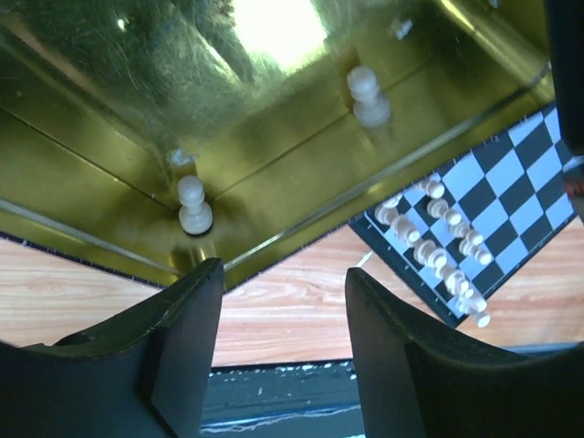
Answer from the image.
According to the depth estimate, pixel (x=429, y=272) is 36.1 centimeters from the camera.
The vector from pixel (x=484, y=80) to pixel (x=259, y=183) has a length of 10.3 centimeters.
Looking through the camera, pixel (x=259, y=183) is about 18.1 centimeters away.
